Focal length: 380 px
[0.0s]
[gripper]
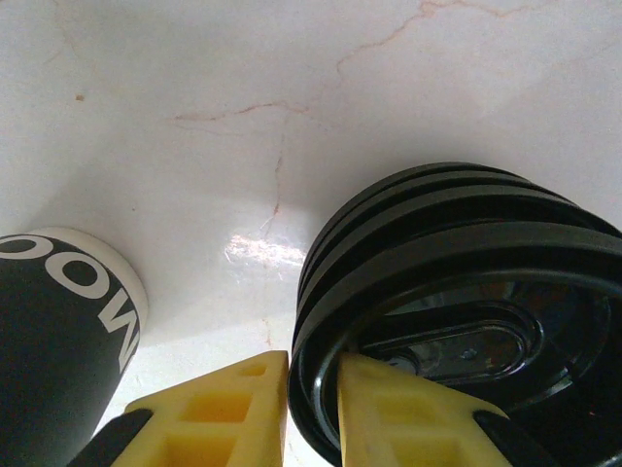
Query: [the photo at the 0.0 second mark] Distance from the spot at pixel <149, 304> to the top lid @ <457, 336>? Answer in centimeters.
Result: Approximately 11.5 cm.
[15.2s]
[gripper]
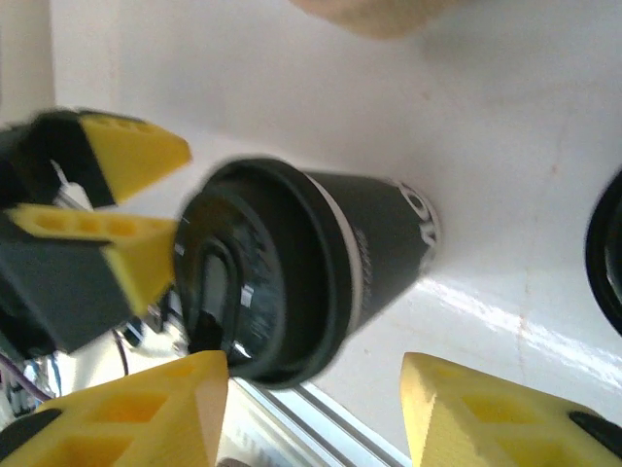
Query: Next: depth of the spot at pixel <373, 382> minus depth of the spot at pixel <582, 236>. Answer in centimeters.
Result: 8.8 cm farther.
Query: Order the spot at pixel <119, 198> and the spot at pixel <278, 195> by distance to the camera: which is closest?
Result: I'd say the spot at pixel <278, 195>.
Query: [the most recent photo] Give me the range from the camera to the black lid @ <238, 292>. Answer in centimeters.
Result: The depth is 12.8 cm.
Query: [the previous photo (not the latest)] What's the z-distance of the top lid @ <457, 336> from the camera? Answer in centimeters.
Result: The depth is 9.7 cm.
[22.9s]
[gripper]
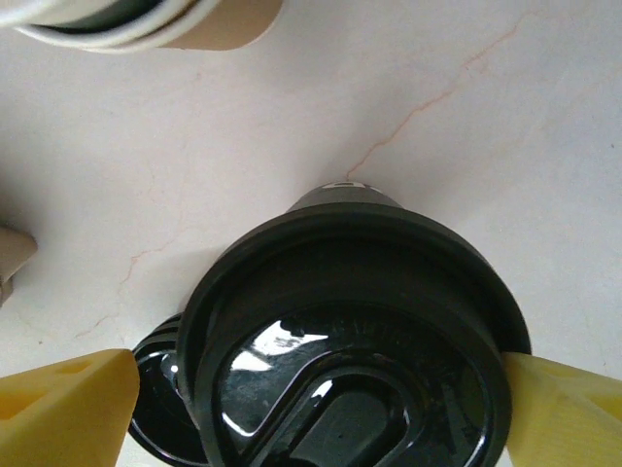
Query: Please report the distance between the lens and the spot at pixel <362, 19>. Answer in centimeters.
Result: About 17.2 cm from the camera.
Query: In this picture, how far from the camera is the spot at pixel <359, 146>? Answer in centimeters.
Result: Close to 19.0 cm.
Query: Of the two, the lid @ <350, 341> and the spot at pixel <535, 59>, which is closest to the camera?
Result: The closer one is the lid @ <350, 341>.
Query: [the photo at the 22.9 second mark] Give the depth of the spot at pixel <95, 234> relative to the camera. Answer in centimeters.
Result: It's roughly 23.3 cm from the lens.
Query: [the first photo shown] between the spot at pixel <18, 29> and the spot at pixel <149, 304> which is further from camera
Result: The spot at pixel <149, 304>.
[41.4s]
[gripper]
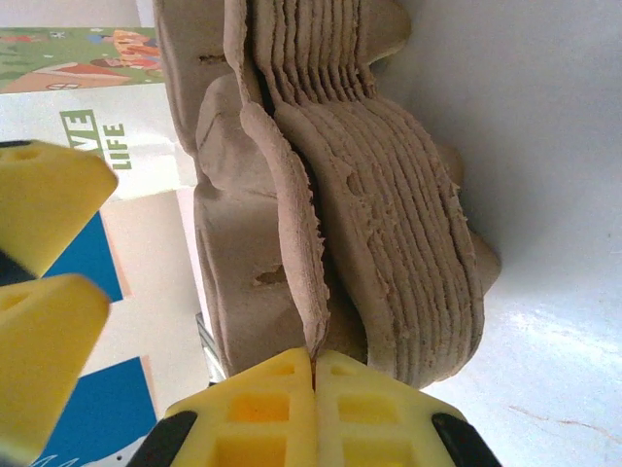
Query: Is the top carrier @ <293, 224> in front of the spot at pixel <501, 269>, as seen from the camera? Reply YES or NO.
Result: YES
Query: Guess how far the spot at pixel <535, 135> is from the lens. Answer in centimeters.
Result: The depth is 12.8 cm.
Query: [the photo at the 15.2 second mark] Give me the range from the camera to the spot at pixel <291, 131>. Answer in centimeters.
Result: Estimated at 26.9 cm.
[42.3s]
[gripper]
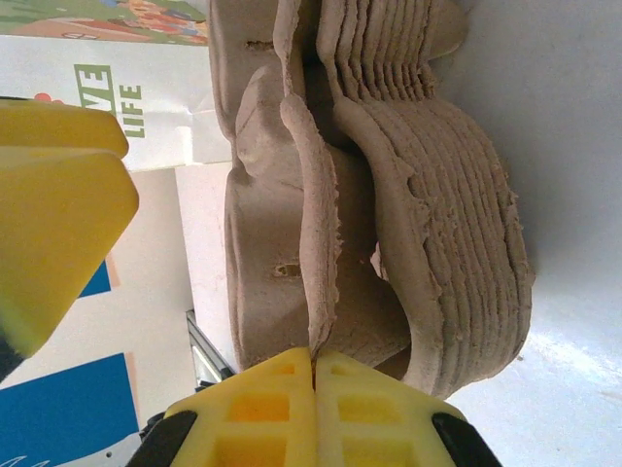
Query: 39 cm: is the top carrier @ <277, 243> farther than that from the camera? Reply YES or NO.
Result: NO
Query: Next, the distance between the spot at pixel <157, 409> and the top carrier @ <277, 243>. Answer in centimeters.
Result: About 73.3 cm apart.
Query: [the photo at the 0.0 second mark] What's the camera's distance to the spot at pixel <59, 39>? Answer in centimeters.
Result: Roughly 11.5 cm from the viewpoint.
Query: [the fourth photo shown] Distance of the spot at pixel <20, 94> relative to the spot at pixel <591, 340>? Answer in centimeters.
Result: Estimated: 37.3 cm.
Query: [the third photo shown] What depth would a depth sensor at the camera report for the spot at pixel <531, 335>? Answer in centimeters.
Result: About 20.5 cm.
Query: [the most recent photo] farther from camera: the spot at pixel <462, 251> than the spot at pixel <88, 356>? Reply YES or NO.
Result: NO
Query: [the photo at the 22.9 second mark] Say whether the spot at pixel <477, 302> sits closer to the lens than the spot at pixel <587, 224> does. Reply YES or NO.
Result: YES
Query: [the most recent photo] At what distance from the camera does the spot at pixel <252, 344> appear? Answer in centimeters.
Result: The camera is 16.8 cm from the spot at pixel <252, 344>.
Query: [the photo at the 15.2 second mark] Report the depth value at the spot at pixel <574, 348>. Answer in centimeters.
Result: 17.3 cm from the camera.
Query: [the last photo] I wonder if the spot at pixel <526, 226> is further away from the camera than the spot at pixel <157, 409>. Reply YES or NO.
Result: NO
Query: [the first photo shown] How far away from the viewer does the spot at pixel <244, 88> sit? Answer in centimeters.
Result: Roughly 11.8 cm from the viewpoint.
